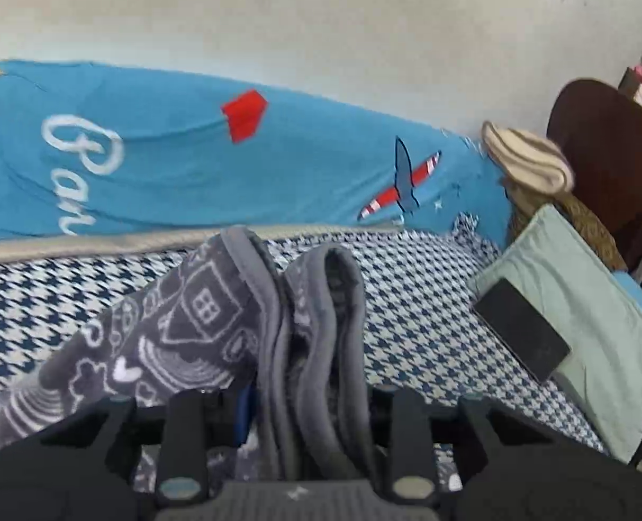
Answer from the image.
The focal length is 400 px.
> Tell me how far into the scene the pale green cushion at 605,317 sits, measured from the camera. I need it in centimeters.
49.0 centimeters
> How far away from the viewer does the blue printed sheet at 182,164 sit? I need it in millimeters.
394 millimeters
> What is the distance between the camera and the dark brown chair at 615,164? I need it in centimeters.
59.5 centimeters
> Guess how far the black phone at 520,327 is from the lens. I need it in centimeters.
52.0 centimeters
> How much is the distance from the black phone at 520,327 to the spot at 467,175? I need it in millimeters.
337 millimeters
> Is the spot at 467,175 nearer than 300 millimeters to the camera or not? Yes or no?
No
